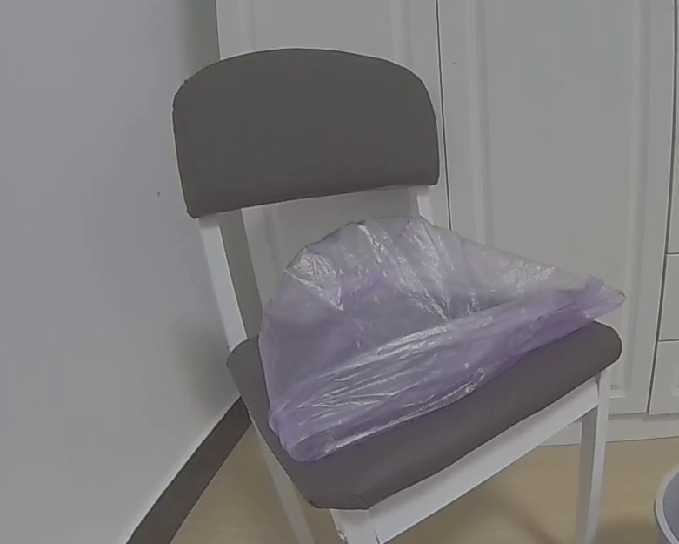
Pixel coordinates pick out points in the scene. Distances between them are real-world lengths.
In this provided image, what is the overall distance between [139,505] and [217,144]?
0.677 metres

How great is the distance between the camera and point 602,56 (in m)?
0.624

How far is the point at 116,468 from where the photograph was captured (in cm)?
79.7

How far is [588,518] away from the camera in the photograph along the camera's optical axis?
0.512 m

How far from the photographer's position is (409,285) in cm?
52.3

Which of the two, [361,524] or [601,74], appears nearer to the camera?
[361,524]

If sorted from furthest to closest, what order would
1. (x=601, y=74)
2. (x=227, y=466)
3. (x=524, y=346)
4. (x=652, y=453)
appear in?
(x=227, y=466) > (x=652, y=453) > (x=601, y=74) > (x=524, y=346)

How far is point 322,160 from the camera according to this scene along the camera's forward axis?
64.7 centimetres

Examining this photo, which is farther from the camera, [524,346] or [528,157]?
[528,157]

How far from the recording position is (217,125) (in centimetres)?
58.7

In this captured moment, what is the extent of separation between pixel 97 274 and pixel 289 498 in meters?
0.520

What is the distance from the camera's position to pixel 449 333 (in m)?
0.357

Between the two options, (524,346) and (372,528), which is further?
(524,346)

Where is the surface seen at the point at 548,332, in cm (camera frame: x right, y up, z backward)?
(20.0, -5.7, -40.5)

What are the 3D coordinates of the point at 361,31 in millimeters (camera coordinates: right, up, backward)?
(15, 403, -743)

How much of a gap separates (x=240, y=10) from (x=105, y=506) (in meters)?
0.883

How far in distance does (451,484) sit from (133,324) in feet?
2.446

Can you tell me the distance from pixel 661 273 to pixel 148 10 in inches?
46.82

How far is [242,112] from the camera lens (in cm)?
59.9

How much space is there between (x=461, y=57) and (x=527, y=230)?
31.7 centimetres

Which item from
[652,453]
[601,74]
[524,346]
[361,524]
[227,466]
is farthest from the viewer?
[227,466]

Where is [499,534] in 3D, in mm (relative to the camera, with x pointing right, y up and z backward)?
(255, -464, -677)

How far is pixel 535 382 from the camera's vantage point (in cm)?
37.8
